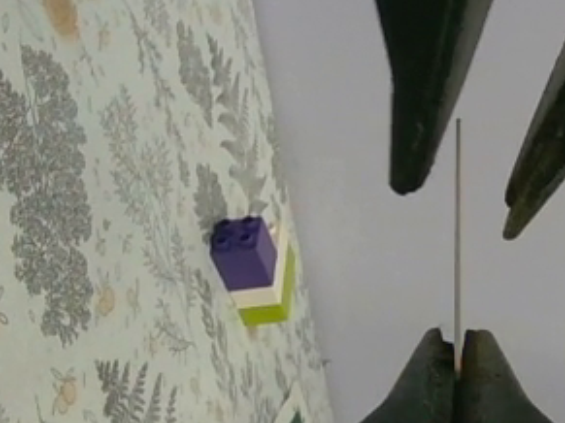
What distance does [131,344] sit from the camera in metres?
0.450

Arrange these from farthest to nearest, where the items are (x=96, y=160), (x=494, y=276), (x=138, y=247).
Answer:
(x=494, y=276)
(x=138, y=247)
(x=96, y=160)

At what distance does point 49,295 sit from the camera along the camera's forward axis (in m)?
0.385

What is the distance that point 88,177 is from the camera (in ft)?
1.420

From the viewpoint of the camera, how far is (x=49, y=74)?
0.414 m

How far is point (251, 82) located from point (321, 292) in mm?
215

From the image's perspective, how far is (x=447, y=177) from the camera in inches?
29.89

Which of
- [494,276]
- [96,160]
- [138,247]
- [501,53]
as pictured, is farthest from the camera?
[494,276]

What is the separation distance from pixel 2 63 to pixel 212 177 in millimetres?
236

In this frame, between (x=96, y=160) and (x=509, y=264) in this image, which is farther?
(x=509, y=264)

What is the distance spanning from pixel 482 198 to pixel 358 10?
20.1 centimetres

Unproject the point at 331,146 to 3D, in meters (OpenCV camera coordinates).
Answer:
(0.047, -0.059, 0.782)

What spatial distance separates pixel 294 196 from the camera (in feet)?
2.631

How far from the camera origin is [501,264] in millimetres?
762

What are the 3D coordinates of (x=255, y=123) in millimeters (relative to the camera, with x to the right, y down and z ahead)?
(-19, -73, 719)

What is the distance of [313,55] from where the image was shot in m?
0.768

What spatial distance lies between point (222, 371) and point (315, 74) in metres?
0.316

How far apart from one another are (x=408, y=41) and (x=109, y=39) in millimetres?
369

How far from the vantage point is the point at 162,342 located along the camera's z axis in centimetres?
48.4

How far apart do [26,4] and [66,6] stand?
0.126ft

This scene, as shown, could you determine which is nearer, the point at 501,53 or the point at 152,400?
the point at 152,400

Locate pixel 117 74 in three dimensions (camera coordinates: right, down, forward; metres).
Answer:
(-0.085, -0.073, 0.482)
